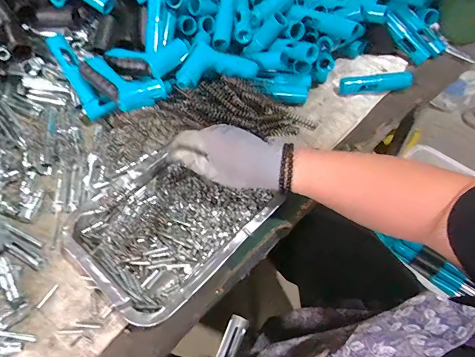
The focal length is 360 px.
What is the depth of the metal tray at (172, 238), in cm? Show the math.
Opposite edges: (135, 326), (281, 195)
Actual span: about 25.4 cm
Span in the image = sqrt((281 - 135)^2 + (326 - 195)^2) = 196 px
Distance from the camera = focal length * actual span / span in the image = 360 * 25.4 / 196 = 46.7 cm
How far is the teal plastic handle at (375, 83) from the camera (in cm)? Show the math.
Opposite edges: (338, 89), (413, 80)
Actual span: about 13.3 cm
Span in the image = sqrt((413 - 338)^2 + (89 - 80)^2) = 76 px
Distance from the camera = focal length * actual span / span in the image = 360 * 13.3 / 76 = 63.0 cm
